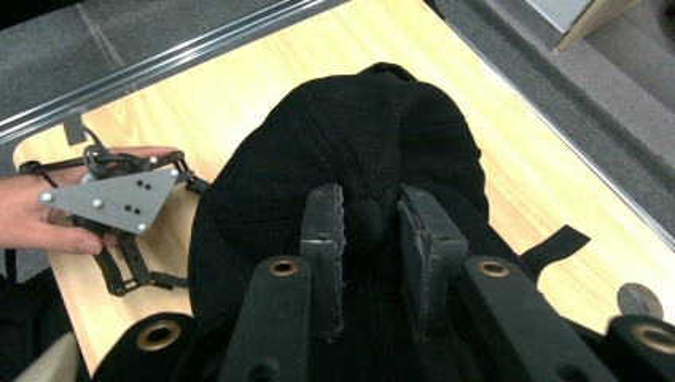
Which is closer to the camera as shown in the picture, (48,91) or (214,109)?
(214,109)

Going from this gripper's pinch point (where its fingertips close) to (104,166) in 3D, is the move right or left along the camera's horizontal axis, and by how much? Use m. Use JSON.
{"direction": "left", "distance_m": 0.204}

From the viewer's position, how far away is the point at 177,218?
0.389m

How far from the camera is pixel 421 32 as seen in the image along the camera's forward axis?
520mm

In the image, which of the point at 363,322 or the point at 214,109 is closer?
the point at 363,322

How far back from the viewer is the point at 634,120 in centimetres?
122.3

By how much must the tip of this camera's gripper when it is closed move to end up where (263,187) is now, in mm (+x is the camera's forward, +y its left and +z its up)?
(9, 34, 10)

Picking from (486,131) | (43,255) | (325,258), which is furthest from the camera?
(43,255)

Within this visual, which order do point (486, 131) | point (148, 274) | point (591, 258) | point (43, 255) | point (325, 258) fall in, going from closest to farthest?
point (325, 258) → point (148, 274) → point (591, 258) → point (486, 131) → point (43, 255)

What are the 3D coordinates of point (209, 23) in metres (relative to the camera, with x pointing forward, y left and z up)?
(1.347, 0.497, 0.663)

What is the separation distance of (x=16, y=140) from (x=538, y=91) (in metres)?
1.791

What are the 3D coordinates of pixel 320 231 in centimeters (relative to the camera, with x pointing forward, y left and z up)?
(8.0, 0.4, -0.9)

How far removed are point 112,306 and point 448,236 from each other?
390 mm

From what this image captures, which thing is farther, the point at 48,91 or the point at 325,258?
the point at 48,91

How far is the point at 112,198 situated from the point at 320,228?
0.793 ft

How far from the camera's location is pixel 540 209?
0.416 metres

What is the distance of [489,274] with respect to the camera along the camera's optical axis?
6.8cm

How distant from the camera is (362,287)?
9.5 cm

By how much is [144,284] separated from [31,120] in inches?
47.21

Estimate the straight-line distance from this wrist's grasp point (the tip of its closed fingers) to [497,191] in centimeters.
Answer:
36.4

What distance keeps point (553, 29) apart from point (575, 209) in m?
1.217

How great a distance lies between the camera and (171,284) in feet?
1.099

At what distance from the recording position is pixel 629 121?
1220 millimetres

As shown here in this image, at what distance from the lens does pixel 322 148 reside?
0.118 m

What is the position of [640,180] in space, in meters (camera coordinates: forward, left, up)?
(1.133, -1.007, 0.037)

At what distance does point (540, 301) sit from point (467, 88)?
0.478 meters

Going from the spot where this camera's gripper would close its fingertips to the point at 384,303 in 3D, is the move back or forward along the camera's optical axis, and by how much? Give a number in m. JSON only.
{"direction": "back", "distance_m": 0.019}
